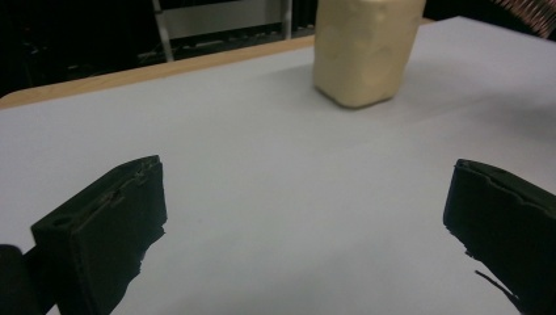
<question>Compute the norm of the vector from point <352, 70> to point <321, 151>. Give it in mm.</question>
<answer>about 89 mm</answer>
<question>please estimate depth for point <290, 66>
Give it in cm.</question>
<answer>about 39.9 cm</answer>
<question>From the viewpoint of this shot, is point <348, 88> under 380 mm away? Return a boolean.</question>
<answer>true</answer>
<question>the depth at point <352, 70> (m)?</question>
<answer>about 0.280 m</answer>
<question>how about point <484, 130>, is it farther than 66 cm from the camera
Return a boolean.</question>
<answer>false</answer>
